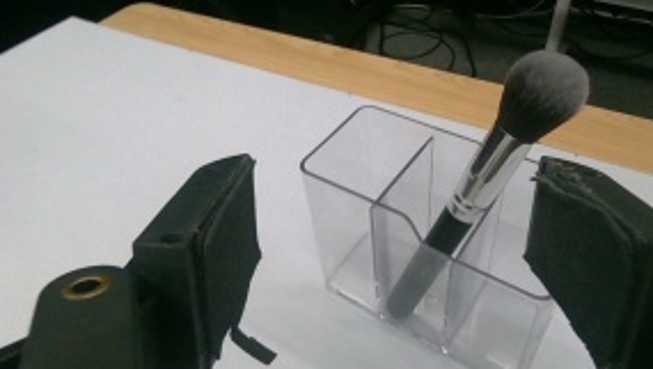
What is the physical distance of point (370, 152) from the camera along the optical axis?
0.281 metres

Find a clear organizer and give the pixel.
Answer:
(363, 200)

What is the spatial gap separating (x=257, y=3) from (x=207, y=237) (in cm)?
169.3

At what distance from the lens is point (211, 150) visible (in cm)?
42.0

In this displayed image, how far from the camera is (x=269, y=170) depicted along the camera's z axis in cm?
39.4

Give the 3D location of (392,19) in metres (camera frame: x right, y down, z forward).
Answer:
(0.271, -0.666, 1.992)

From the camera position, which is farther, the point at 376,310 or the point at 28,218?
the point at 28,218

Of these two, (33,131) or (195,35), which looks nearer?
(33,131)

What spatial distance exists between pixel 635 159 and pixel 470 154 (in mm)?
230

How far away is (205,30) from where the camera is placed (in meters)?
0.618

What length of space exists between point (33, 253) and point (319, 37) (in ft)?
4.732

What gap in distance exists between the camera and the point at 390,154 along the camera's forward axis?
0.912ft

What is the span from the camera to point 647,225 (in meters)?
0.072

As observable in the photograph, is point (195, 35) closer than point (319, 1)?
Yes

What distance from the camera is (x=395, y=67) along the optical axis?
1.702ft

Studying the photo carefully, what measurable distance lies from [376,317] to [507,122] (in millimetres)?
142

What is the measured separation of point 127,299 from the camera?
0.067 meters

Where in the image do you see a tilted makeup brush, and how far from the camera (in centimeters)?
(477,191), 23.1 centimeters

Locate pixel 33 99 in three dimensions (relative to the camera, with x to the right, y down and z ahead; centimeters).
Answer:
(-28.8, -8.4, 50.4)
